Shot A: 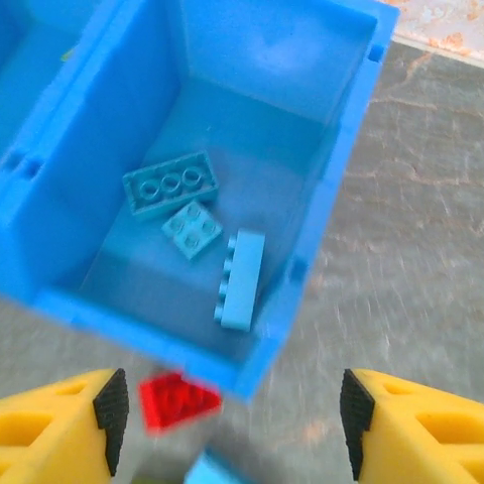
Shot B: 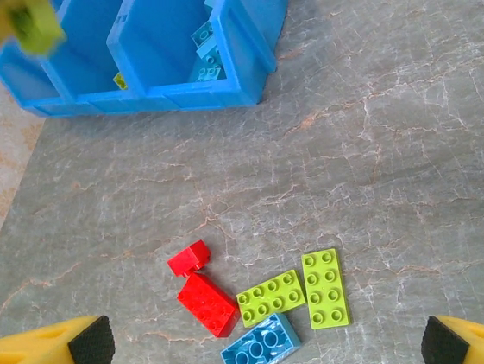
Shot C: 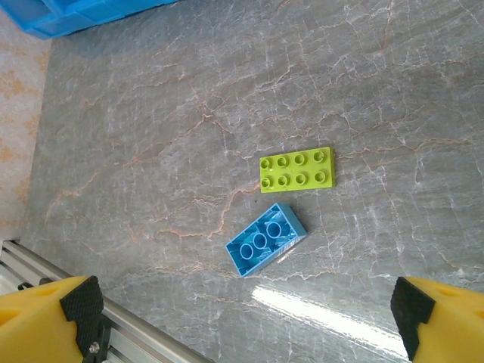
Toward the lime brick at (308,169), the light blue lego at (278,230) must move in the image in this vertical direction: up.
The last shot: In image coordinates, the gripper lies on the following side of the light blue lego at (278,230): left.
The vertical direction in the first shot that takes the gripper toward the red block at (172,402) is down.
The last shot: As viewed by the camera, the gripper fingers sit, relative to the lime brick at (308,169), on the left.
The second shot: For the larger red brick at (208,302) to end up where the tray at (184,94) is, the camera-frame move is 37 millimeters to the left, 219 millimeters up and 59 millimeters forward.
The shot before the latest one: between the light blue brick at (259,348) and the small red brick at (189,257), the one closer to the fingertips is the light blue brick.
